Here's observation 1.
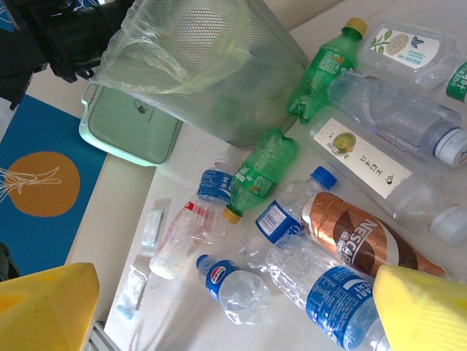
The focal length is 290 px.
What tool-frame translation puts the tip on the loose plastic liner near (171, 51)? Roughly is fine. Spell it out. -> Left: three inches; up: two inches; forward: eleven inches
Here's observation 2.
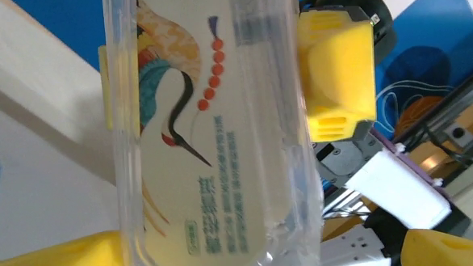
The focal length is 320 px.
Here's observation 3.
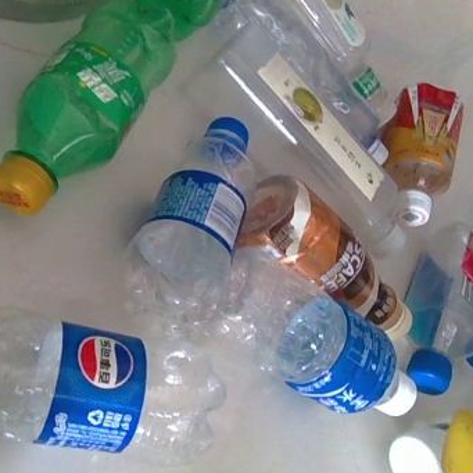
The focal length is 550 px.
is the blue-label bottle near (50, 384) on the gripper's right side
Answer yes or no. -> No
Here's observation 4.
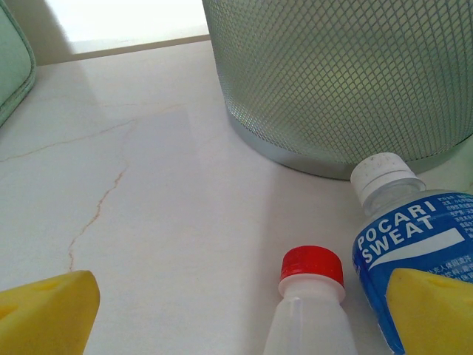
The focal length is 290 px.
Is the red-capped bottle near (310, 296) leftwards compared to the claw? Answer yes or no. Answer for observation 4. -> No
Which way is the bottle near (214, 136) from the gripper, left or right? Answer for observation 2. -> Left
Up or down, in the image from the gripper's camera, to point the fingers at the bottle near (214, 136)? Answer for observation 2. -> Up
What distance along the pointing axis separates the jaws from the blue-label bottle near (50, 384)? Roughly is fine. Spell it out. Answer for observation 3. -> Four inches
